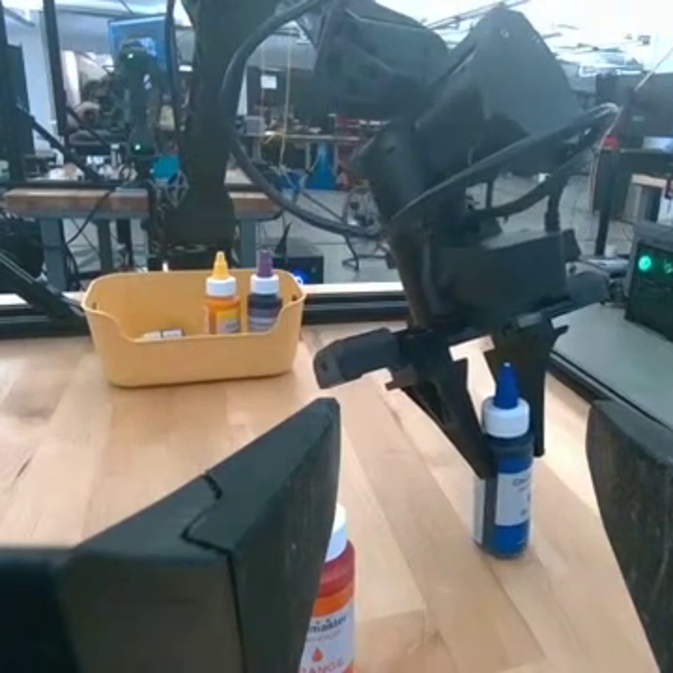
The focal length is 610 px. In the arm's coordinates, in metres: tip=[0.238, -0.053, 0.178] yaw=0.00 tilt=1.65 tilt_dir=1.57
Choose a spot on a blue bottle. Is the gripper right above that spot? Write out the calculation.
Blue bottle: pixel (503, 492)
Going straight down, the gripper lands: below the image
Gap right in the image: about 0.054 m
Gap up in the image: about 0.218 m
Image right, in the arm's axes = (cos(yaw), sin(yaw)) = (cos(0.00), sin(0.00)) = (1.000, 0.000)
Image up, in the arm's axes = (-sin(yaw), cos(yaw)) = (0.000, 1.000)
Move = gap right * image right + gap up * image up = 0.054 * (1.000, 0.000) + 0.218 * (0.000, 1.000) = (0.054, 0.218) m
New position = tip + move = (0.238, -0.053) + (0.054, 0.218) = (0.292, 0.165) m
Distance to move = sqrt(0.054^2 + 0.218^2) = 0.225 m
Lined up (within 0.02 m)? 0.225 >= 0.02, so no
